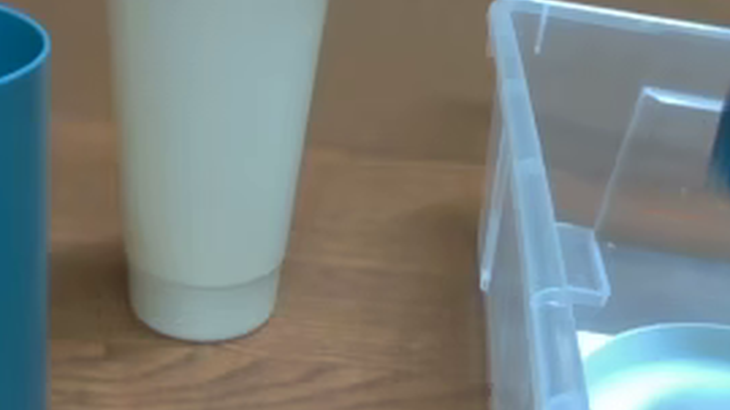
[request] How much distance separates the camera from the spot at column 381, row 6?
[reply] roughly 22.7 in
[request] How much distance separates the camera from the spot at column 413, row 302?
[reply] roughly 17.7 in
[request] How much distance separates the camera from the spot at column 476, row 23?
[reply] roughly 22.9 in
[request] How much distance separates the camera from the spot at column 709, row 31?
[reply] roughly 18.6 in
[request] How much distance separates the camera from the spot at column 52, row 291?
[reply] roughly 16.6 in
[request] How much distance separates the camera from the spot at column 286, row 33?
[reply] roughly 13.1 in
